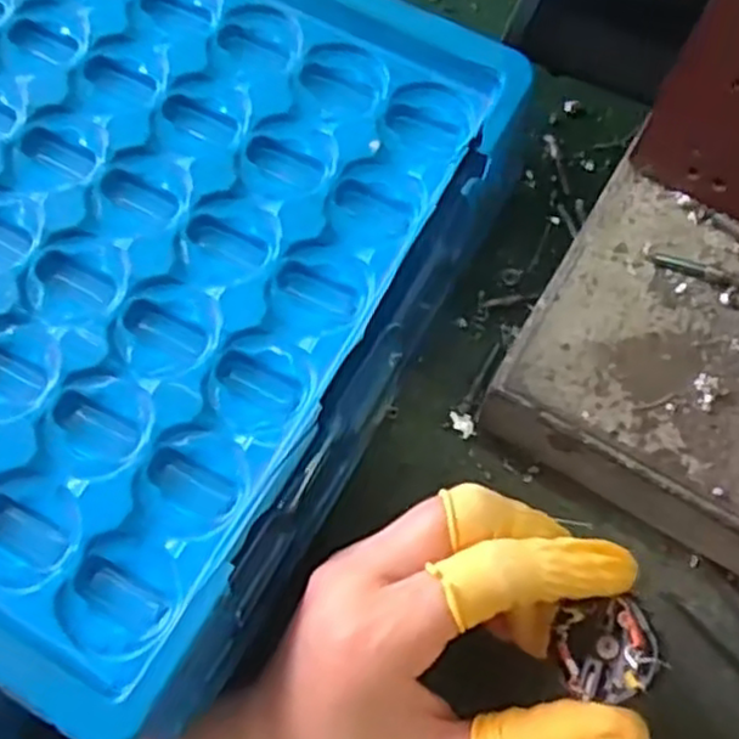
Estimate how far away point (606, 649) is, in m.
0.226
